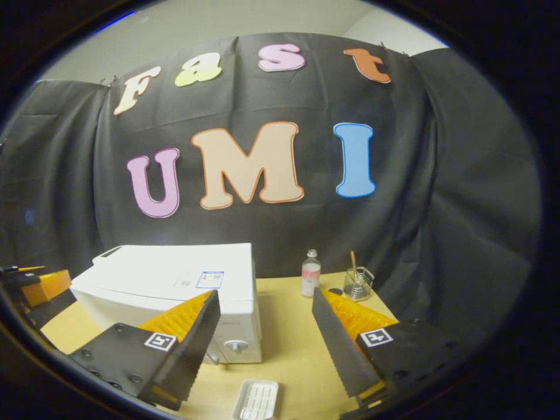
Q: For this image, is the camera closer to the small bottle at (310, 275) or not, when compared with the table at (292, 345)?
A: No
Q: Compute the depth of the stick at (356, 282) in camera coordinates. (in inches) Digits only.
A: 20.0
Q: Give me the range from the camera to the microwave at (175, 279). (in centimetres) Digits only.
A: 28.8
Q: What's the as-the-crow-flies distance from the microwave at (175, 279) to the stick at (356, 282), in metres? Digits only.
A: 0.500
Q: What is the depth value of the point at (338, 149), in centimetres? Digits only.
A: 57.7
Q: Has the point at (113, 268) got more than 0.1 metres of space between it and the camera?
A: Yes
